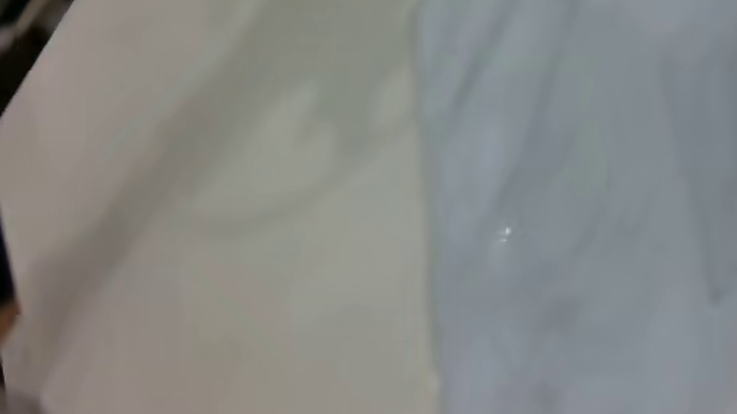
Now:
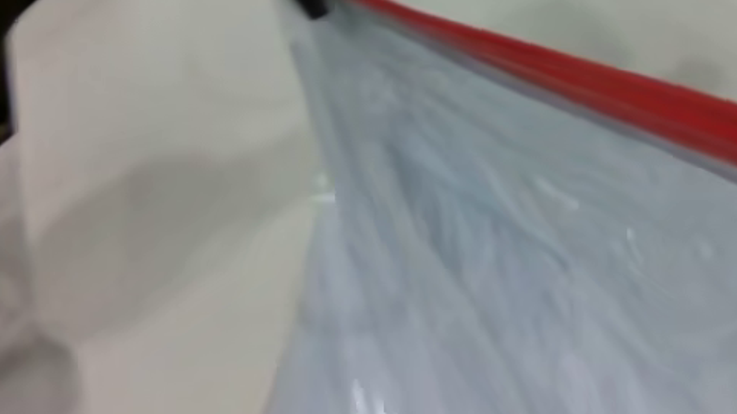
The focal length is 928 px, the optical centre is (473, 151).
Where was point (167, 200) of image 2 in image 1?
[147, 240]
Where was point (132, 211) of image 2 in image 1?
[119, 261]
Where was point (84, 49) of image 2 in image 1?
[63, 120]
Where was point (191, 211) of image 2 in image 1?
[168, 243]
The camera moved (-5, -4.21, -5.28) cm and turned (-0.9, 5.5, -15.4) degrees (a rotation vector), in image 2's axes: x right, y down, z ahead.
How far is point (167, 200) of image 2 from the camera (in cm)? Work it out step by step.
In image 1: (147, 240)
Lens distortion: small
Without the rotation = (147, 240) rotated by (0.9, -5.5, 15.4) degrees = (34, 123)
Shift in x = 34 - 167 = -133 px
Pixels from centre = 34 - 473 = -439 px
Depth = (focal length × move right - pixels from centre × move ahead) / shift = (928 × (-5) - (-439) × (-5.28)) / (-133) = (-4640 - 2317.92) / (-133) = -6957.92 / (-133) = 52.3 cm
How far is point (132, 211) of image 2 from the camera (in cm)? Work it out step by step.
In image 1: (119, 261)
Lens distortion: small
Without the rotation = (119, 261) rotated by (0.9, -5.5, 15.4) degrees = (-1, 137)
Shift in x = -1 - 132 = -133 px
Pixels from centre = -1 - 473 = -474 px
Depth = (focal length × move right - pixels from centre × move ahead) / shift = (928 × (-5) - (-474) × (-5.28)) / (-133) = (-4640 - 2502.72) / (-133) = -7142.72 / (-133) = 53.7 cm
